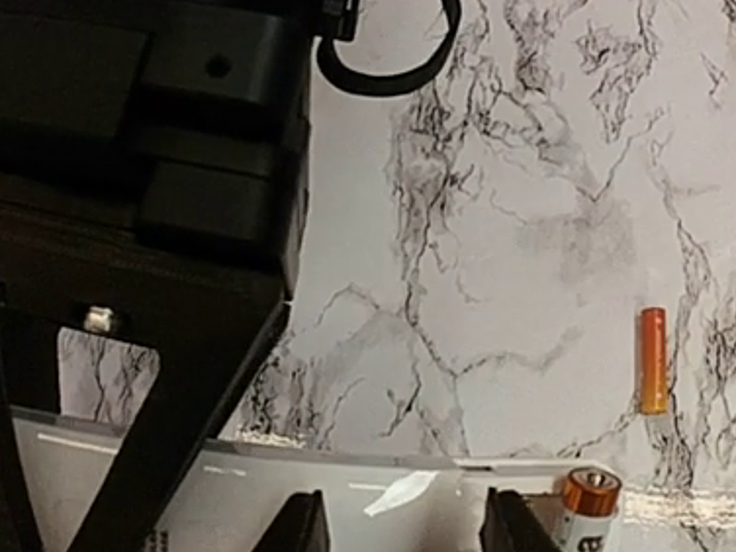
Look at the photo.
(1) Lateral offset, tool tip to the gold-tipped battery @ [584, 506]?
Solution: right by 1.3 in
(2) If the end effector travels 1 in straight along where it's pointed, does it stop short of the gold-tipped battery @ [584, 506]?
Solution: no
